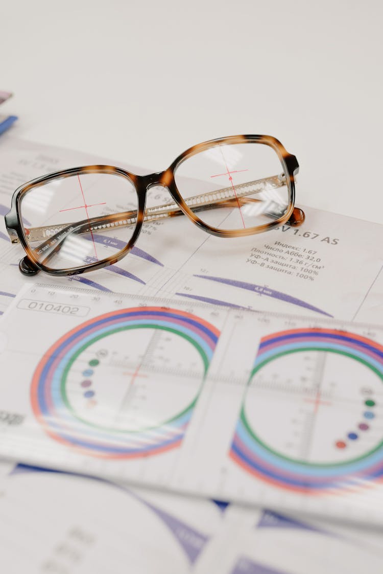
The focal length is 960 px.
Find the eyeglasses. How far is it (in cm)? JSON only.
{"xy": [120, 211], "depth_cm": 46.2}
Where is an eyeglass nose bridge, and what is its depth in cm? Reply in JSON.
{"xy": [154, 180], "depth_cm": 43.6}
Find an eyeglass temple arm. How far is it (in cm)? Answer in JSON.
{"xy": [156, 214], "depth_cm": 45.3}
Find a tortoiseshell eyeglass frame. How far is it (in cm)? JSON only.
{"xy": [149, 213], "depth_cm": 45.3}
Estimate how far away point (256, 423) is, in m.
0.347
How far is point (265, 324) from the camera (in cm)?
38.1
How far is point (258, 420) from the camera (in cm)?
34.7
